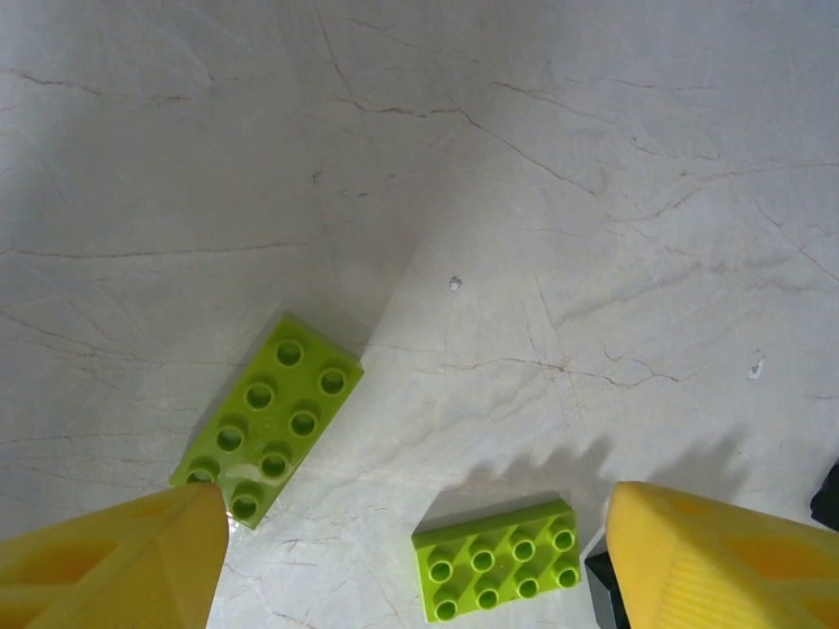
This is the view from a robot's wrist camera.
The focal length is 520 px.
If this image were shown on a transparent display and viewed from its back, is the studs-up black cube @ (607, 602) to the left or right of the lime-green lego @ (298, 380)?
left
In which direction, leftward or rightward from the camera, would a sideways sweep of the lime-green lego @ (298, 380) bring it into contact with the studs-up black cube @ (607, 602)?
rightward
